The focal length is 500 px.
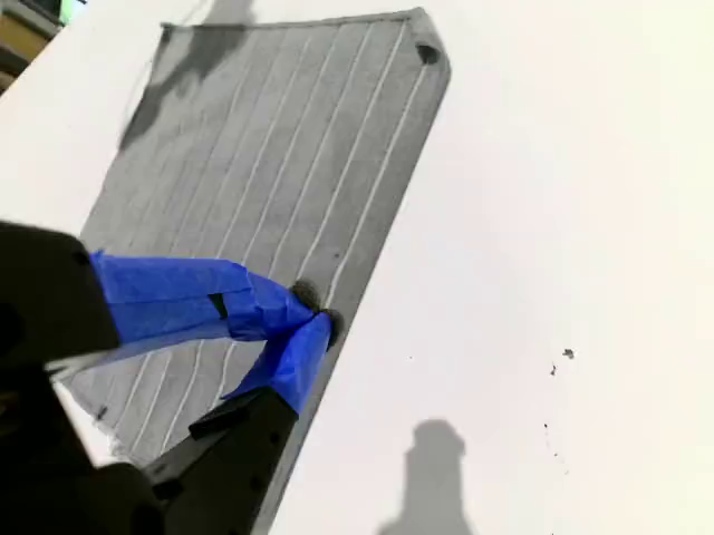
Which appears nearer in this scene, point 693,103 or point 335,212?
point 693,103

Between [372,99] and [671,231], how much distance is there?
0.163m

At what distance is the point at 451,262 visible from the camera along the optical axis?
0.231m

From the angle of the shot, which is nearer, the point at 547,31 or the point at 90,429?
the point at 547,31

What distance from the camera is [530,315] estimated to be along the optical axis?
8.06 inches

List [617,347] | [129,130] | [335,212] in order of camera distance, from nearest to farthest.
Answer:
1. [617,347]
2. [335,212]
3. [129,130]

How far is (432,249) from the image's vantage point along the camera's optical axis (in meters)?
0.238

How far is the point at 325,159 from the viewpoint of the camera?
283 mm

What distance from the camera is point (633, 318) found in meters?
0.184

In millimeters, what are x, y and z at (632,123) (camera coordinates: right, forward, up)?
(107, 200, 57)

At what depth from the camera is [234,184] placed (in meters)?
0.323

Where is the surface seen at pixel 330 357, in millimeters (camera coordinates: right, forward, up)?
(-15, 253, -45)

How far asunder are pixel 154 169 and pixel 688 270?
1.155ft

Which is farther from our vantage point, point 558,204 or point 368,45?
point 368,45

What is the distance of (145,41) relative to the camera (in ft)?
1.562

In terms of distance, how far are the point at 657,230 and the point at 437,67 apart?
137mm

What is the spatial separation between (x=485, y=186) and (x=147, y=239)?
248mm

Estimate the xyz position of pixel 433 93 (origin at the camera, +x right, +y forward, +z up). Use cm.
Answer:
(3.7, 26.0, 8.9)

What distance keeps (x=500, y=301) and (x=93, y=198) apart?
0.374m

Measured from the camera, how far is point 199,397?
0.951 feet

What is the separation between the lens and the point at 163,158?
383 mm

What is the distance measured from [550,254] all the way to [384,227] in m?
0.081

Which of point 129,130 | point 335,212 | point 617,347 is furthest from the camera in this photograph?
point 129,130
